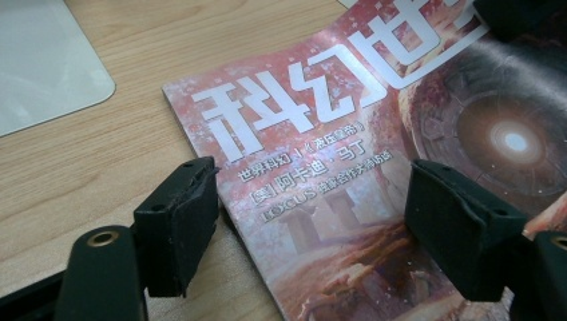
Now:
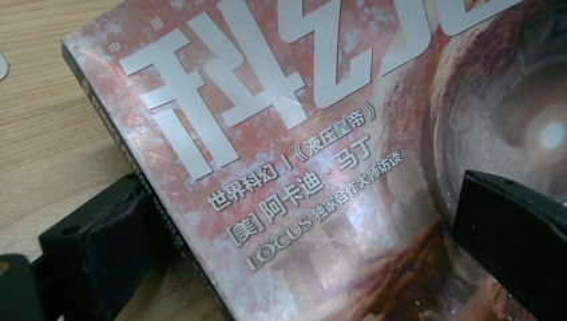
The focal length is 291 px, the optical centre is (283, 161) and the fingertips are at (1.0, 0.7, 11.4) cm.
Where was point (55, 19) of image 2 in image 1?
[150, 47]
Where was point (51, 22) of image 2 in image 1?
[147, 48]
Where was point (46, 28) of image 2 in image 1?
[142, 54]
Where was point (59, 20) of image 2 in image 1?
[153, 48]
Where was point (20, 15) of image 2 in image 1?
[125, 46]
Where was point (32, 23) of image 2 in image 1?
[133, 50]
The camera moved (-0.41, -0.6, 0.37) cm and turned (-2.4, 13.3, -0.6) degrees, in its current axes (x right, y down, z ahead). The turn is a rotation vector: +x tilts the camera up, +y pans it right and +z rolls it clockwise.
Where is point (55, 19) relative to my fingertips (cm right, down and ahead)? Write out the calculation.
Same point in image 1: (150, 47)
Lens distortion: small
With the camera's turn undone = (150, 47) rotated by (2.4, -13.3, 0.6) degrees = (54, 12)
Disparity in y = 12 - 19 = -7 px, too small to triangulate
Depth ≈ 12.7 cm
Right of the camera = (x - centre x) * depth / focal length = (55 - 283) * 12.7 / 291 = -10.0 cm
Down from the camera = (y - centre y) * depth / focal length = (19 - 161) * 12.7 / 291 = -6.2 cm
From the fingertips = (right, down, depth) - fingertips = (-10.0, -6.2, 12.7) - (1.0, 0.7, 11.4) = (-11.0, -6.9, 1.3) cm
Would the fingertips close on that exact spot? no
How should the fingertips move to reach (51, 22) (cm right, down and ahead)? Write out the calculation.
Same point in image 1: (147, 48)
Lens distortion: small
With the camera's turn undone = (147, 48) rotated by (2.4, -13.3, 0.6) degrees = (50, 13)
Disparity in y = 13 - 22 = -9 px, too small to triangulate
Depth ≈ 12.6 cm
Right of the camera ≈ -10.2 cm
Down from the camera ≈ -6.1 cm
From the fingertips = (right, down, depth) - fingertips = (-10.2, -6.1, 12.6) - (1.0, 0.7, 11.4) = (-11.2, -6.8, 1.2) cm
Would the fingertips close on that exact spot? no
